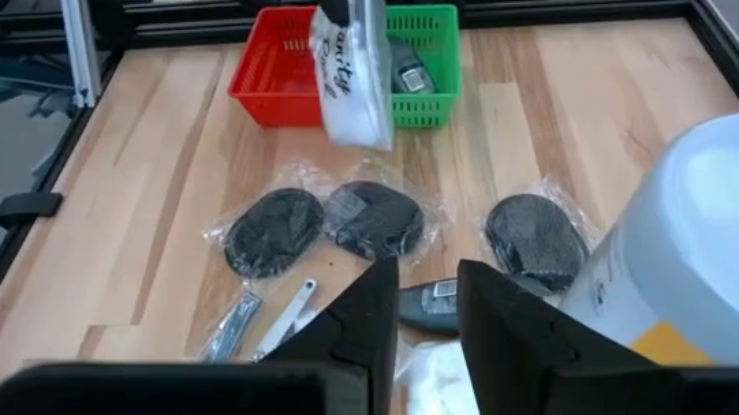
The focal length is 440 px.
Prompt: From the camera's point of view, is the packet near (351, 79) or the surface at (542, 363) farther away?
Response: Farther: the packet near (351, 79)

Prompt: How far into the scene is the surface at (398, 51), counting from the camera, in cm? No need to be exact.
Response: Close to 48 centimeters.

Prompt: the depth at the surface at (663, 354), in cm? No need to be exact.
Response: Somewhere near 16 centimeters.

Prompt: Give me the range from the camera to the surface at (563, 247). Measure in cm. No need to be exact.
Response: About 36 centimeters from the camera.

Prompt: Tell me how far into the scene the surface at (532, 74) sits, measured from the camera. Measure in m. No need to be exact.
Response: I'd say 0.50 meters.

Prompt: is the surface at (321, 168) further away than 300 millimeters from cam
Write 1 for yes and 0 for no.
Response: 1

